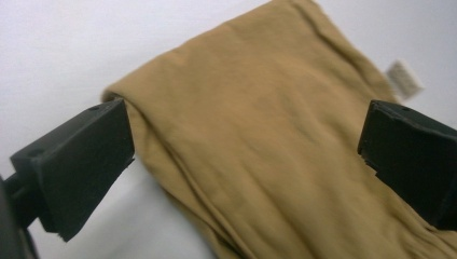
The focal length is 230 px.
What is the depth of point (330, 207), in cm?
11.5
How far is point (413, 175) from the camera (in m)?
0.069
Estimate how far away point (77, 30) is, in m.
0.166
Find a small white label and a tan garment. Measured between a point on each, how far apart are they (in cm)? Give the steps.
Small white label: pixel (404, 81), depth ~ 15.2 cm
Tan garment: pixel (269, 146), depth ~ 14.2 cm
Difference across the image ~ 10.0 cm
Depth difference = 15.2 - 14.2 = 1.0 cm
Distance = sqrt(difference across the image**2 + depth difference**2) = sqrt(10.0**2 + 1.0**2) = 10.0 cm
